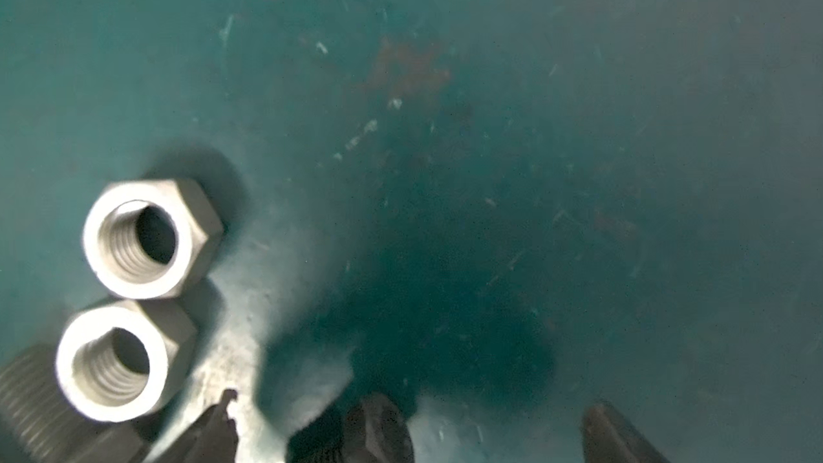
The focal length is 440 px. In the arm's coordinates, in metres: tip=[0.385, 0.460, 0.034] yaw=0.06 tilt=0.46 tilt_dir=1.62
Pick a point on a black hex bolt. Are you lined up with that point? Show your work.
Black hex bolt: pixel (372, 458)
Going straight down, the gripper lands at: (398, 416)
Offset right in the image ~ -0.005 m
Offset up in the image ~ -0.005 m
Image right, in the arm's axes = (cos(yaw), sin(yaw)) = (cos(0.06), sin(0.06)) = (0.998, 0.060)
Image up, in the arm's axes = (-sin(yaw), cos(yaw)) = (-0.060, 0.998)
Move = offset right * image right + offset up * image up = -0.005 * (0.998, 0.060) + (-0.005) * (-0.060, 0.998) = (-0.005, -0.005) m
Target = tip + move = (0.385, 0.460) + (-0.005, -0.005) = (0.380, 0.455) m
Distance to move = sqrt((-0.005)**2 + (-0.005)**2) = 0.007 m
Lined up (within 0.02 m)? 0.007 < 0.02, so yes
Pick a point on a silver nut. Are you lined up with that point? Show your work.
Silver nut: pixel (130, 272)
Going straight down, the gripper lands at: (398, 416)
Offset right in the image ~ -0.059 m
Offset up in the image ~ 0.031 m
Image right, in the arm's axes = (cos(yaw), sin(yaw)) = (cos(0.06), sin(0.06)) = (0.998, 0.060)
Image up, in the arm's axes = (-sin(yaw), cos(yaw)) = (-0.060, 0.998)
Move = offset right * image right + offset up * image up = -0.059 * (0.998, 0.060) + 0.031 * (-0.060, 0.998) = (-0.061, 0.027) m
Target = tip + move = (0.385, 0.460) + (-0.061, 0.027) = (0.324, 0.487) m
Distance to move = sqrt((-0.061)**2 + 0.027**2) = 0.067 m
Lined up (within 0.02 m)? 0.067 >= 0.02, so no
